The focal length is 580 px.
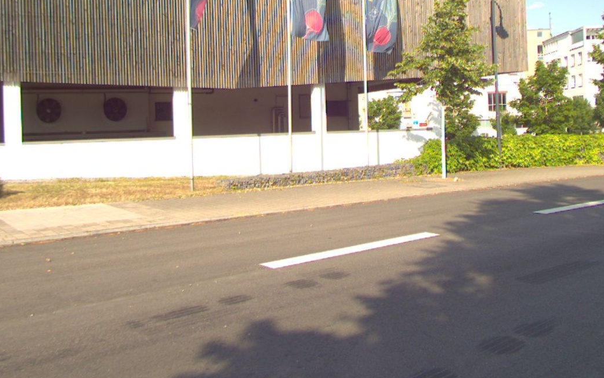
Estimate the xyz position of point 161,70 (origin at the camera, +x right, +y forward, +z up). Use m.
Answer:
(-4.11, 16.50, 3.29)

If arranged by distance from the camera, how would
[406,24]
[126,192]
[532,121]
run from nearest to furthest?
[126,192]
[406,24]
[532,121]

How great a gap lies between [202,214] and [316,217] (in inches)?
74.3

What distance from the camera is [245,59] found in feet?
57.2

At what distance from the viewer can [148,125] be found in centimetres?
2196

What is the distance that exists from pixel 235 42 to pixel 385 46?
189 inches

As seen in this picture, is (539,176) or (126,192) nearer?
(126,192)

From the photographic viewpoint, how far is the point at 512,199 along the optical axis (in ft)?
39.0

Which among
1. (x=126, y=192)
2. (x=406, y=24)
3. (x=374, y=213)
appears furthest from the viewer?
(x=406, y=24)

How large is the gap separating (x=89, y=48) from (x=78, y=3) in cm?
123

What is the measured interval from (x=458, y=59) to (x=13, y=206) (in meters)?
10.9

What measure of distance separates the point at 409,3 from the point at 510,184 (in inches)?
304

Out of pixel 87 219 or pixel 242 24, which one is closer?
pixel 87 219

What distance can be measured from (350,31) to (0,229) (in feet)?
43.9

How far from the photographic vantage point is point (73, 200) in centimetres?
1128

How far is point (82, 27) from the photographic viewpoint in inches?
612

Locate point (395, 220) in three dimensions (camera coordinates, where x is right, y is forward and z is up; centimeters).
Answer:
(148, 934, -47)

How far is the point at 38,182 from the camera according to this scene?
15.1 metres

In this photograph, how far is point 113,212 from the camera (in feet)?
31.9

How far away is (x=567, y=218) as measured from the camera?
9.36m

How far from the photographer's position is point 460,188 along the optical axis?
13.9 m

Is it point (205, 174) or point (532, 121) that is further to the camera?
point (532, 121)

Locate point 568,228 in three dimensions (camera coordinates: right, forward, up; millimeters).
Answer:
(3808, 8475, -534)
